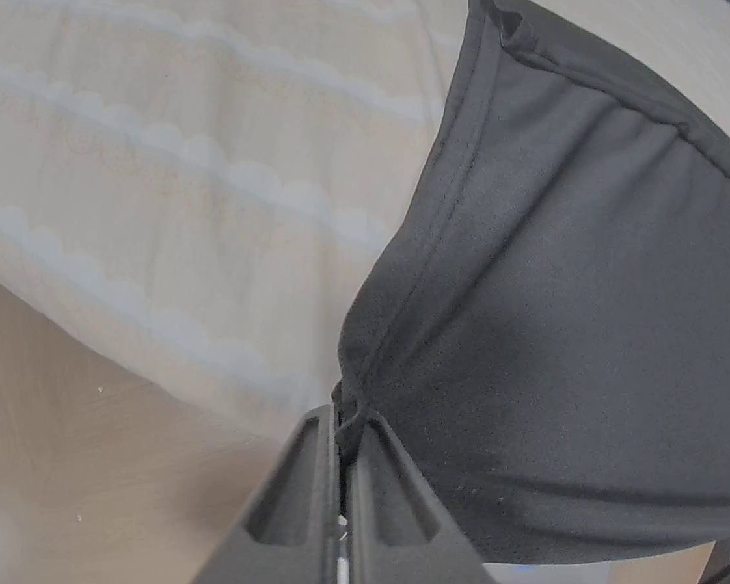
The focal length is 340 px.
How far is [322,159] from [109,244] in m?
0.108

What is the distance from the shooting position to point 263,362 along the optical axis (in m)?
0.138

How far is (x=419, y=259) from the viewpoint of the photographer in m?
0.142

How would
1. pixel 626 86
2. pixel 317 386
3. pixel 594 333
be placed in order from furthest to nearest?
pixel 626 86, pixel 594 333, pixel 317 386

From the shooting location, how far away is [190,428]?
49.9cm

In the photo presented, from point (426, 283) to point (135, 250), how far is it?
0.129 metres

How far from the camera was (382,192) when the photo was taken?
0.510ft

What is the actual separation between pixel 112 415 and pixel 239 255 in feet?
1.805

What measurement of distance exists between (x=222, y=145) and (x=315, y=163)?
47mm

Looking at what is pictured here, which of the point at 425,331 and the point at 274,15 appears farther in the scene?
the point at 274,15

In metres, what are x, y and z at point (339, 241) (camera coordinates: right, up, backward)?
(-0.011, 0.022, -0.148)

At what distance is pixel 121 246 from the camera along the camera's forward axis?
12.9 centimetres

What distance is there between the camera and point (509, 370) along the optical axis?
15.0cm

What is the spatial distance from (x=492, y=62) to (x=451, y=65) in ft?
0.085

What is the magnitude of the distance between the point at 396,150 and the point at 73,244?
166 mm

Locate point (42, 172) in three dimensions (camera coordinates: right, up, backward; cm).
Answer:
(-16.5, 5.5, -12.1)

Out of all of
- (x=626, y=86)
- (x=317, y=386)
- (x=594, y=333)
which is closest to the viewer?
(x=317, y=386)

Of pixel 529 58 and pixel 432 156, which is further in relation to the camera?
pixel 529 58

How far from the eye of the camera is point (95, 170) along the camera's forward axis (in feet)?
0.421

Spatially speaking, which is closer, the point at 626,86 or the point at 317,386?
the point at 317,386

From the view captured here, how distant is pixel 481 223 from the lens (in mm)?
151

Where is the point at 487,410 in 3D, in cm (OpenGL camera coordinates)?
(5.4, -5.3, -14.5)

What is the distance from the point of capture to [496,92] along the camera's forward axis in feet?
0.549
